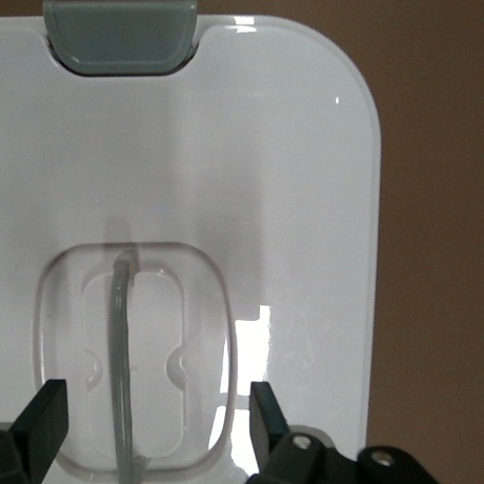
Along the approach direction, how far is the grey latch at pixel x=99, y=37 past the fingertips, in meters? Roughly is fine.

~0.02 m

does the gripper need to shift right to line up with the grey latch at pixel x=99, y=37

no

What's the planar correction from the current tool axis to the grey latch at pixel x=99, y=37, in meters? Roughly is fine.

left 0.03 m and up 0.15 m

